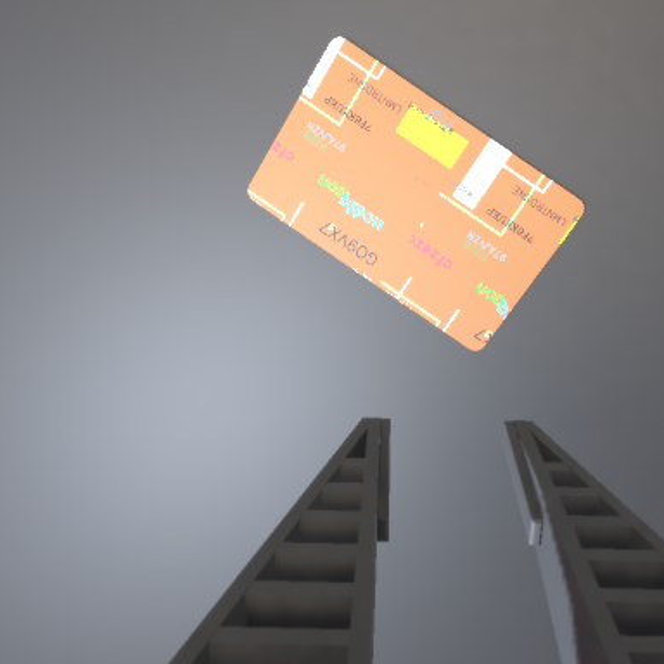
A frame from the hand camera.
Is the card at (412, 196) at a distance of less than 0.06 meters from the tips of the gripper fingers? No
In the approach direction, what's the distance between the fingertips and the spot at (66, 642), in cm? Still 10.4 centimeters.
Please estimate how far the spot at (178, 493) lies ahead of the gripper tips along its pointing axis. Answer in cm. 10.4 centimeters.
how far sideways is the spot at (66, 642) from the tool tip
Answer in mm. Roughly 134 millimeters left for the spot at (66, 642).
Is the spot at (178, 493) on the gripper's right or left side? I'm going with left.
